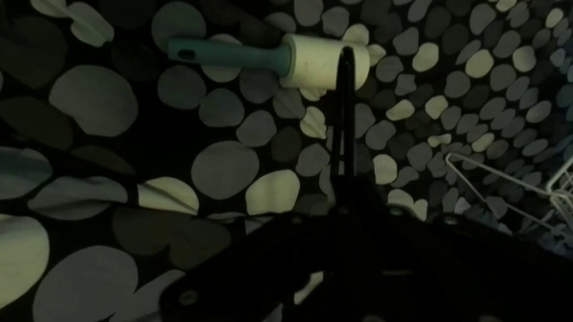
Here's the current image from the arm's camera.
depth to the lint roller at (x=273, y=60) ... 38 cm
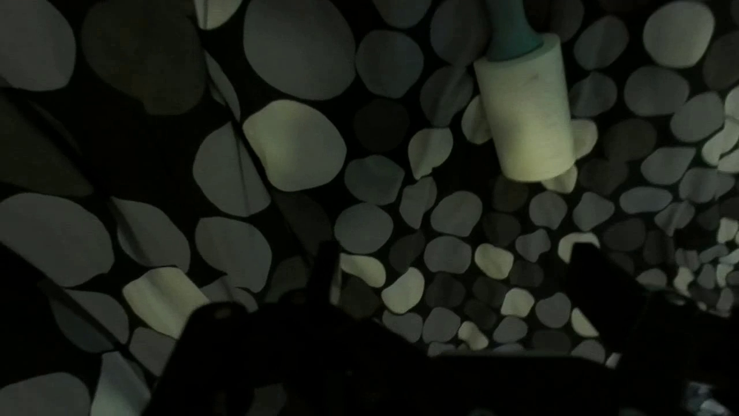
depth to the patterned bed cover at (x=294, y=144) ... 35 cm
